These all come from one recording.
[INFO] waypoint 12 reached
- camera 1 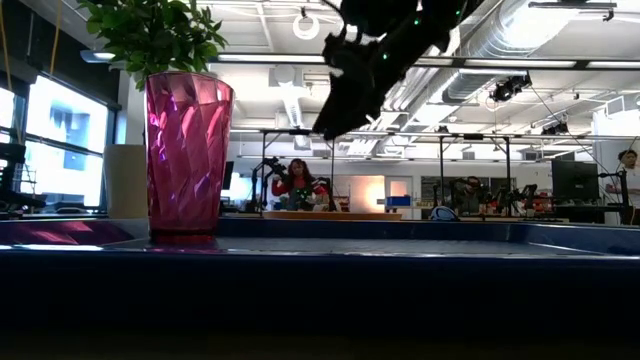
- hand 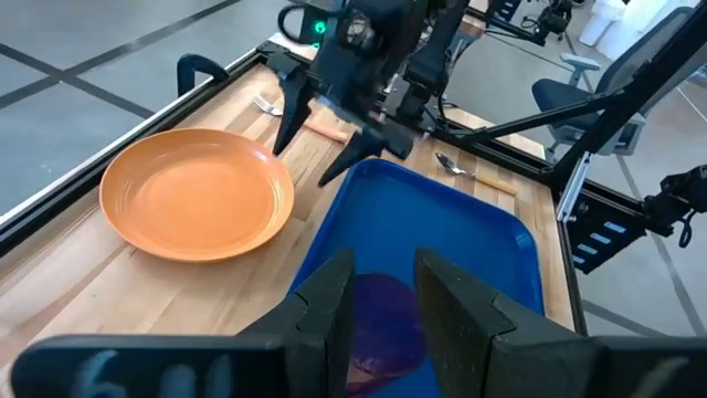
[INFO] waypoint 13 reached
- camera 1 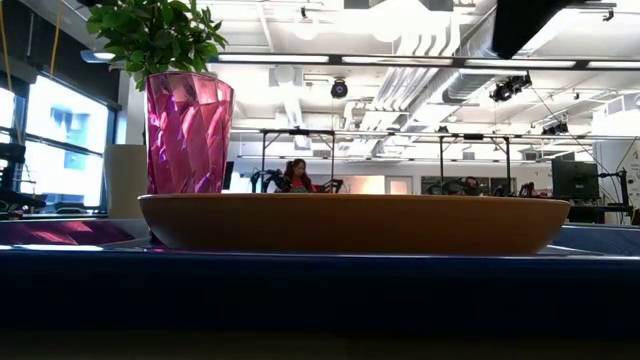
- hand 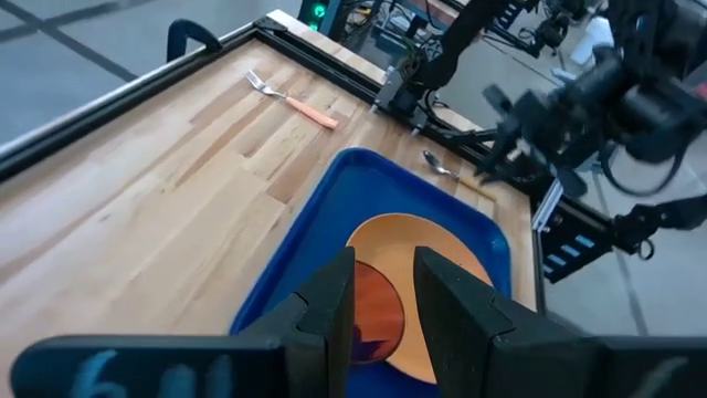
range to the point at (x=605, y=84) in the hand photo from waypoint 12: 211.8 cm
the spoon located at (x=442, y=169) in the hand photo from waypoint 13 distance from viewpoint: 76.3 cm
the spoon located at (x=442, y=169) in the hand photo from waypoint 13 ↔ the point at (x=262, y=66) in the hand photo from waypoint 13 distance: 43.6 cm
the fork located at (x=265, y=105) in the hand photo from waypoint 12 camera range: 72.4 cm
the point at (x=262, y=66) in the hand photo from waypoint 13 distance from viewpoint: 74.5 cm
